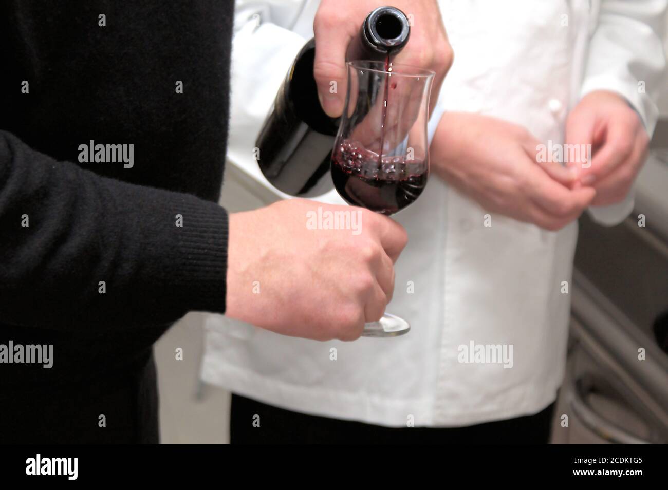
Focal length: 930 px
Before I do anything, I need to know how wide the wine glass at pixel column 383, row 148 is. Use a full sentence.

The physical width of the wine glass at pixel column 383, row 148 comes out to 0.070 m.

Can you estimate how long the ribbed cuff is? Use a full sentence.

Based on the photo, the length of the ribbed cuff is estimated at 0.077 m.

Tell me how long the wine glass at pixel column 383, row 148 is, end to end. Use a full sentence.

The longest visible dimension of the wine glass at pixel column 383, row 148 is 0.209 m.

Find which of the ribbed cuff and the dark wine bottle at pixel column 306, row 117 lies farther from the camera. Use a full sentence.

Between the ribbed cuff and the dark wine bottle at pixel column 306, row 117, the object deeper in the scene is the dark wine bottle.

